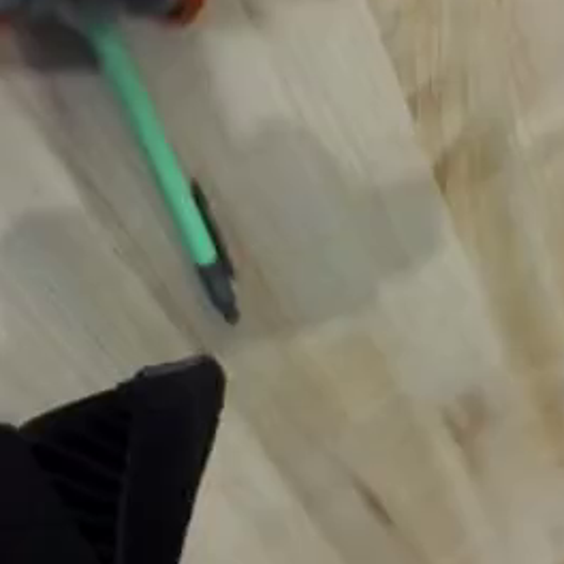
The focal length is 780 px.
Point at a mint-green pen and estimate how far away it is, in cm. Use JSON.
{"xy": [180, 191], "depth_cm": 30.9}
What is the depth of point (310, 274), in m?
0.362
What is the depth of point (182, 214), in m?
0.313
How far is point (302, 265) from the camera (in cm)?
35.8
